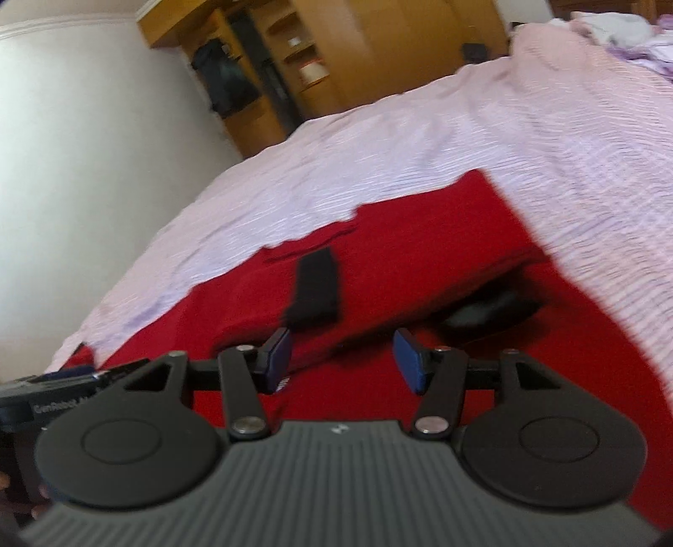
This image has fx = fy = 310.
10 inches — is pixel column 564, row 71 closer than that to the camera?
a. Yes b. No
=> b
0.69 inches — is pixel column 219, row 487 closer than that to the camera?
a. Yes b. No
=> b
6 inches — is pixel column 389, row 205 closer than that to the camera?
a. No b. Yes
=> a
